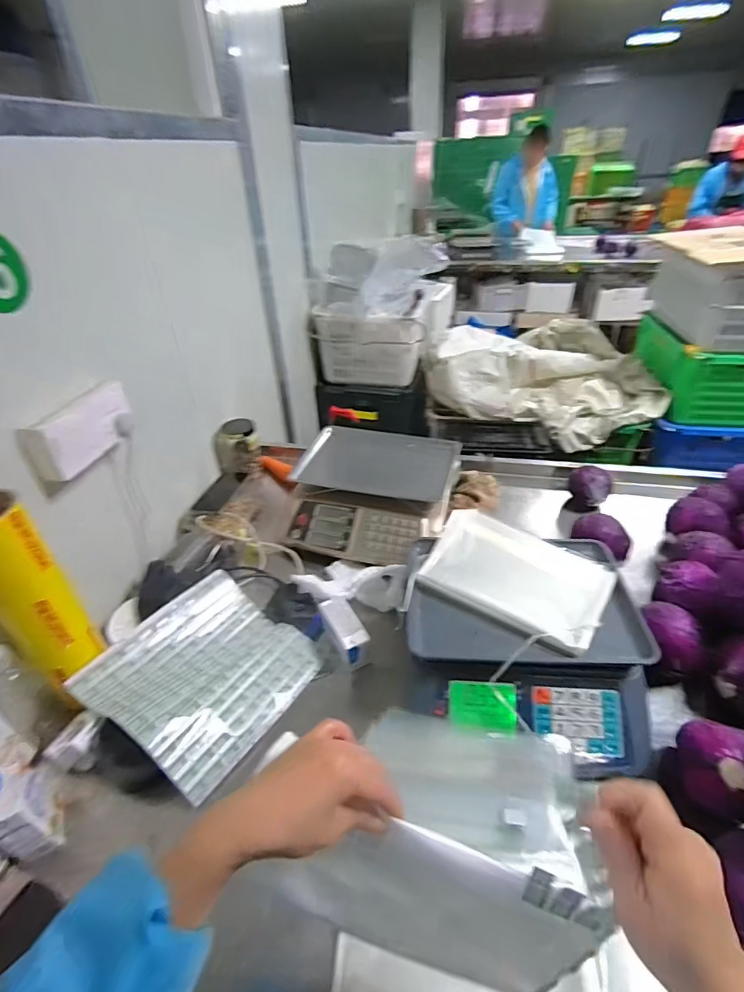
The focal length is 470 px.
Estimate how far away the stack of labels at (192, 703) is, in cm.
74.0
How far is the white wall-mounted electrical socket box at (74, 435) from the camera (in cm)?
75.1
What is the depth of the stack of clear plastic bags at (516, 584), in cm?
75.3
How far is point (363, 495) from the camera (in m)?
0.997
